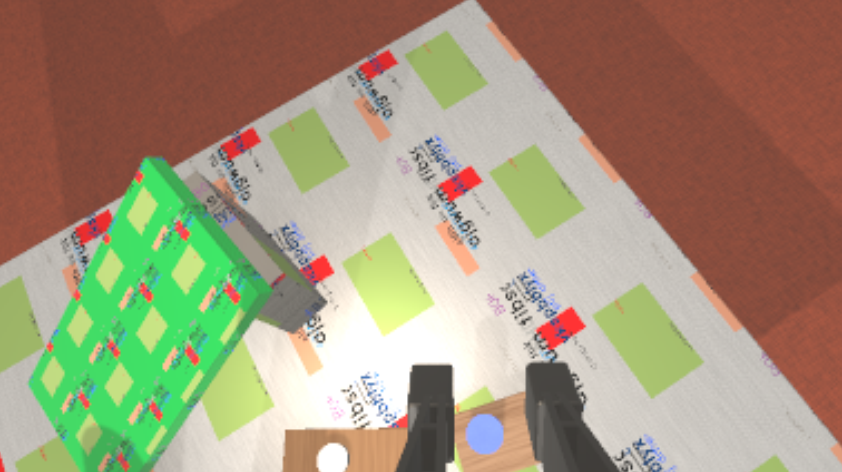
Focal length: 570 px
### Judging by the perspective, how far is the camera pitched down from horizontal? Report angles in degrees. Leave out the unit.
71

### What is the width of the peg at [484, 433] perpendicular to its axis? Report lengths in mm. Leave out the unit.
27

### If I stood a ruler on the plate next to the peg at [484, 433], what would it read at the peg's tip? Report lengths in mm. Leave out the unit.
48

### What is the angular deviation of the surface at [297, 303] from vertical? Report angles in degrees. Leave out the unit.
0

